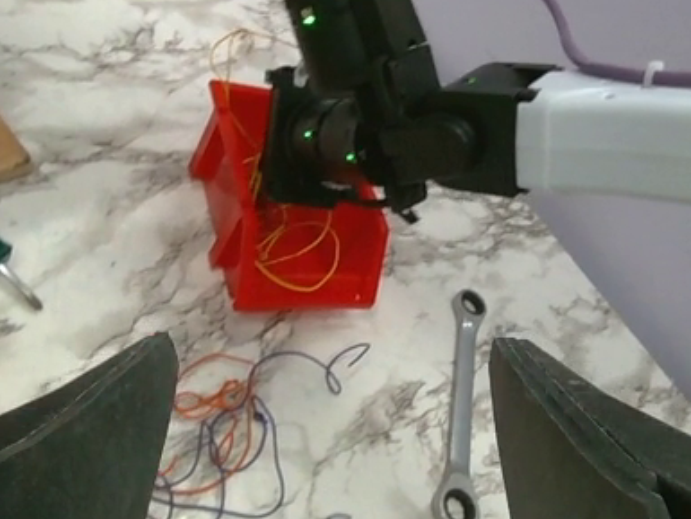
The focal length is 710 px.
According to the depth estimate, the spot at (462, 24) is 84 cm from the camera.
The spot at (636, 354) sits 74 cm from the camera.
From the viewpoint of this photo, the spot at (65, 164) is 54 cm away.
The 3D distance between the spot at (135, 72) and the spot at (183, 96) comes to 5 cm.
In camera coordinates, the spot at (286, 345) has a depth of 54 cm.
